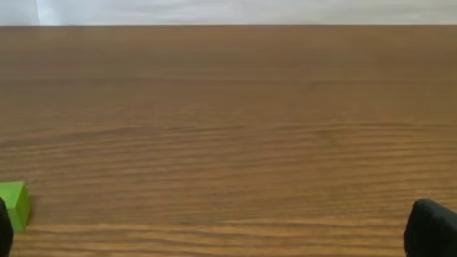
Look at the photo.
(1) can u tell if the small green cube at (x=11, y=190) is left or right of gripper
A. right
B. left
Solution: B.
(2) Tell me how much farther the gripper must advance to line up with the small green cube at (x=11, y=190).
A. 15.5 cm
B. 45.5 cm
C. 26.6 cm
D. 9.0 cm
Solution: A.
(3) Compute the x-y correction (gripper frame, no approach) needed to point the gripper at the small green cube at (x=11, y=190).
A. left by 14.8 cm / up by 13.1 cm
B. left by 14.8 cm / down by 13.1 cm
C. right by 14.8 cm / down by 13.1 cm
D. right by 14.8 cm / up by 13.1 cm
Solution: B.
